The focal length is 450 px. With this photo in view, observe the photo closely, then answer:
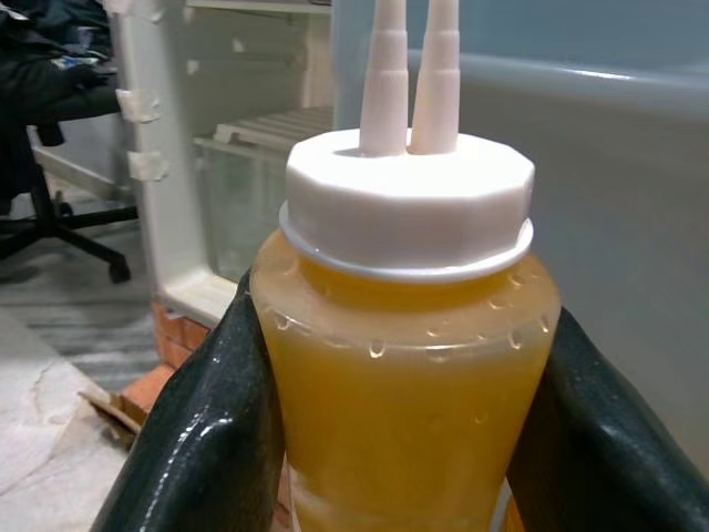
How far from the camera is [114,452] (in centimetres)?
74.2

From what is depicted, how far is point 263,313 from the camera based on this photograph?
0.205ft

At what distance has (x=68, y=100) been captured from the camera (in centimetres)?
93.9

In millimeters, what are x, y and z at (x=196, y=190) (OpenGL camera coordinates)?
(-238, 113, -687)

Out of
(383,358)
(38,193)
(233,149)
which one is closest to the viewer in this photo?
(383,358)

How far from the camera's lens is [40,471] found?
71.0 cm

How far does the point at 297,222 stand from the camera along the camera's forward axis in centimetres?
6.3

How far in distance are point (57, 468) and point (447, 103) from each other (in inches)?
34.84

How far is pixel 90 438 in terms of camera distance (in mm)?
763

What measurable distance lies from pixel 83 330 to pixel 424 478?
1108 mm

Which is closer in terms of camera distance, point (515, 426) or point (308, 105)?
point (515, 426)

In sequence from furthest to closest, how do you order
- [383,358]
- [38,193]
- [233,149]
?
[38,193] → [233,149] → [383,358]

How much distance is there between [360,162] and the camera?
0.199ft

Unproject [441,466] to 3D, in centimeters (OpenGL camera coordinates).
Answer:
(1.3, -2.8, -6.2)

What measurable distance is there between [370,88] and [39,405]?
3.232ft

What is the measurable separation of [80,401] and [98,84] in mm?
700

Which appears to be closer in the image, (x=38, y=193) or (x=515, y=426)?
(x=515, y=426)

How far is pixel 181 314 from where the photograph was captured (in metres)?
0.714

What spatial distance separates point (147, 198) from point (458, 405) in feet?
2.156

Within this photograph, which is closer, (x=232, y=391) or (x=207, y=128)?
(x=232, y=391)

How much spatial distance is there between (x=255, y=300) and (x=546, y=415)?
0.144ft

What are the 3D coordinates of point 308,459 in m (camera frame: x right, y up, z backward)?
(-0.006, -0.030, -0.068)

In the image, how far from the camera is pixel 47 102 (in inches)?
35.39
